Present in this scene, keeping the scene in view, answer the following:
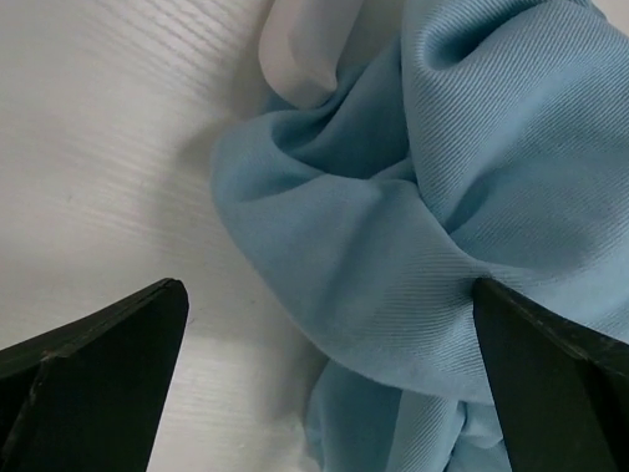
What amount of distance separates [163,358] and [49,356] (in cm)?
4.7

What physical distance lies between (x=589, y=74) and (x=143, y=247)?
0.585ft

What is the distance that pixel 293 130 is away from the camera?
0.196 metres

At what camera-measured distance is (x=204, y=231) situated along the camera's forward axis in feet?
0.700

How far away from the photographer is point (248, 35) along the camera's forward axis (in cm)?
20.2

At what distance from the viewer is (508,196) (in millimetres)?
163

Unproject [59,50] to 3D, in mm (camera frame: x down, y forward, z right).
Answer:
(-63, 169, -86)

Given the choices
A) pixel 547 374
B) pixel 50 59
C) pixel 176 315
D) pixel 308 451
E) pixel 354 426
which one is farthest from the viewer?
pixel 308 451

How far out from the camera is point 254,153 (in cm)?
18.2

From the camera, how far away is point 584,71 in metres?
0.156

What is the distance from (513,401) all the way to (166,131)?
15.6 centimetres

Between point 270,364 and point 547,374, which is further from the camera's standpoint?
point 270,364

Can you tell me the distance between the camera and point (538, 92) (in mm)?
156

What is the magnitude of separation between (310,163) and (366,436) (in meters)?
0.137

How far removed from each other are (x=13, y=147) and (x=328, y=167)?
0.112 metres

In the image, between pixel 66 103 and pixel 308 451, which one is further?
pixel 308 451

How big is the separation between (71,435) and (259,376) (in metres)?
0.163

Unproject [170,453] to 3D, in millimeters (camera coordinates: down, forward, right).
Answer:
(103, 234, -68)

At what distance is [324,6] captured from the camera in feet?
0.653

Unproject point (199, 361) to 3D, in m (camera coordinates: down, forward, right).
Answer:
(0.059, 0.231, -0.053)

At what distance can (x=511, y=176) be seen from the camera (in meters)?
0.166

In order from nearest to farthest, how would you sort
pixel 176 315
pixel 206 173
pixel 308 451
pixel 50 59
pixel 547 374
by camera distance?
pixel 547 374, pixel 176 315, pixel 50 59, pixel 206 173, pixel 308 451

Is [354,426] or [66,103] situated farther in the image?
[354,426]
